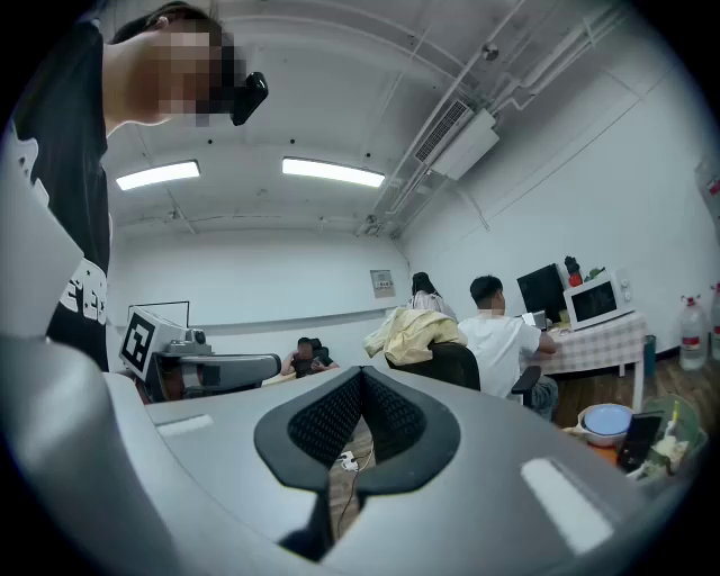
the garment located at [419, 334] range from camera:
0.54 m
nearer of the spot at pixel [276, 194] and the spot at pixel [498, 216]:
the spot at pixel [498, 216]
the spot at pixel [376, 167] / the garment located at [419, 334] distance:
2.70 m
